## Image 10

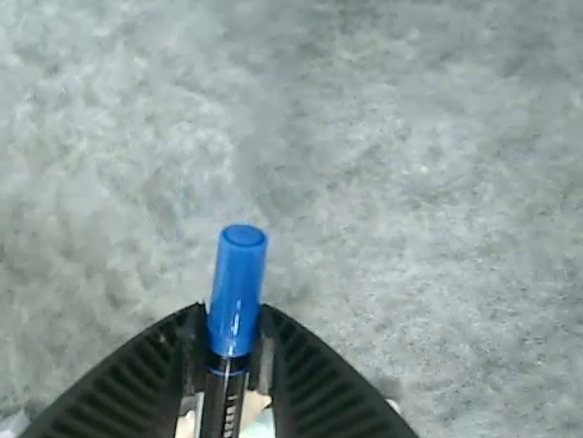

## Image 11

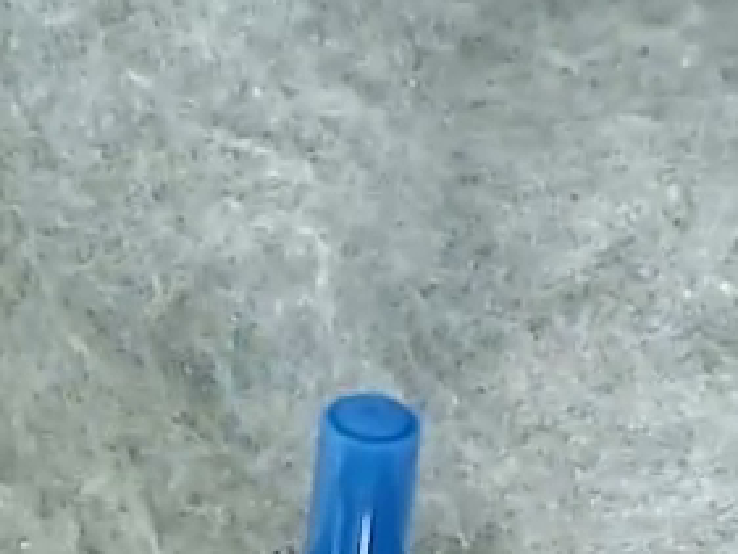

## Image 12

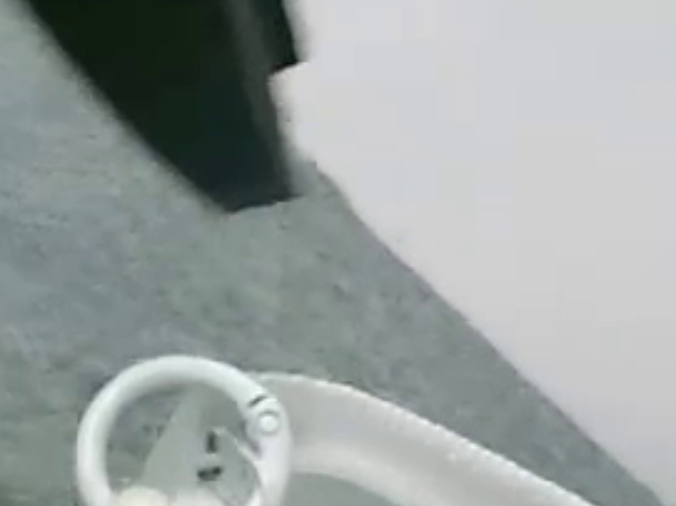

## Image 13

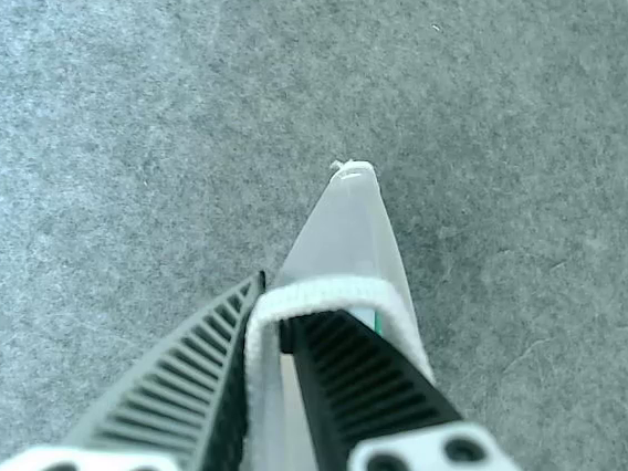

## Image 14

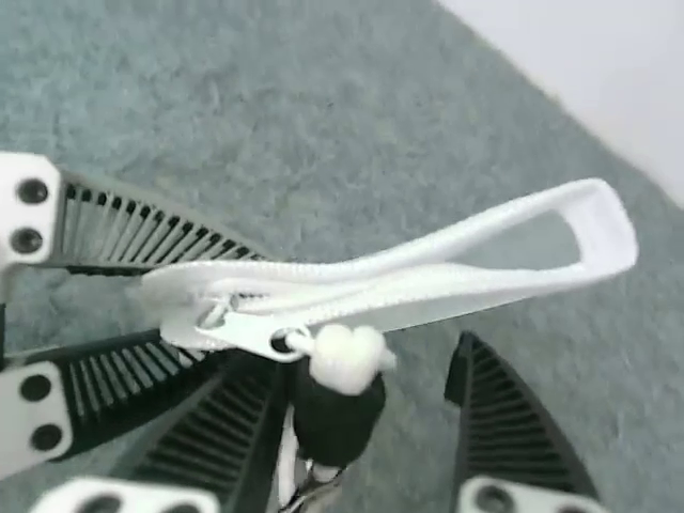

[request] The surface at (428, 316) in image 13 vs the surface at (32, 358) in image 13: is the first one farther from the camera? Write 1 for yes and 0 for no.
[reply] 1
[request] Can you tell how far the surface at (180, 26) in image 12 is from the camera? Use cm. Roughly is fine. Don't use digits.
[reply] eleven centimetres
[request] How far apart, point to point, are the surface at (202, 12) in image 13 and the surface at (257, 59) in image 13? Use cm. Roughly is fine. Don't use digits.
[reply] four centimetres
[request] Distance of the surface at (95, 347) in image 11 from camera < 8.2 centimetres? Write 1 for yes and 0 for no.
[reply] 0
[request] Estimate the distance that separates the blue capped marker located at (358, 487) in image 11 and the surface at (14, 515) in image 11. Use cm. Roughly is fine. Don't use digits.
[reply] twelve centimetres
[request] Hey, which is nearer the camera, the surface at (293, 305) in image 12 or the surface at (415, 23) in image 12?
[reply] the surface at (293, 305) in image 12
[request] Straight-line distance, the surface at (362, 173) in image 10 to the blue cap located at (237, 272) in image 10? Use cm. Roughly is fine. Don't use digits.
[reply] nine centimetres
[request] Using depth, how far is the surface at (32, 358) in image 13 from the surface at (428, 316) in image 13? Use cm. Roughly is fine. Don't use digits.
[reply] twenty-one centimetres
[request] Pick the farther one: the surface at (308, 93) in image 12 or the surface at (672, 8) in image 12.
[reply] the surface at (308, 93) in image 12
